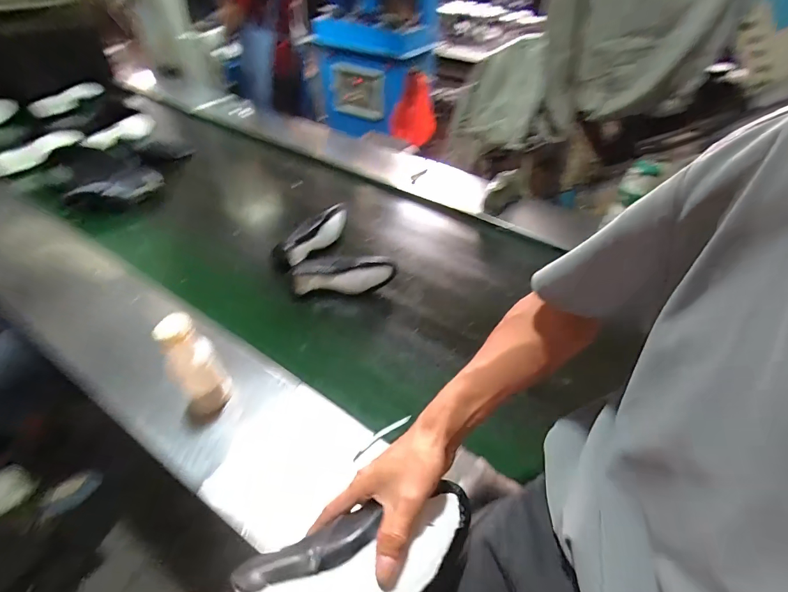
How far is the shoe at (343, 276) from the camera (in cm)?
92.8
